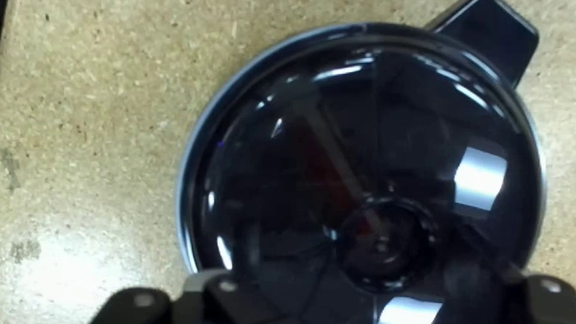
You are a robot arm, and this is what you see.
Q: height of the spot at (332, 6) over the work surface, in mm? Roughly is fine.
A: 0 millimetres.
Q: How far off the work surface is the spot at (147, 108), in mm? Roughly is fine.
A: 0 millimetres.
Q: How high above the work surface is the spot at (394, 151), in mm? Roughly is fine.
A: 69 millimetres.
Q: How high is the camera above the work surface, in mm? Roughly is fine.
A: 232 millimetres.
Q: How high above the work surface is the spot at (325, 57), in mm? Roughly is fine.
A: 60 millimetres.
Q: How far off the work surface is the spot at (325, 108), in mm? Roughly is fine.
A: 65 millimetres.
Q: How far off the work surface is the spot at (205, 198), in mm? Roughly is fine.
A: 64 millimetres.
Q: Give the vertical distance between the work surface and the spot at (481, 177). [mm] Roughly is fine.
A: 68 millimetres.
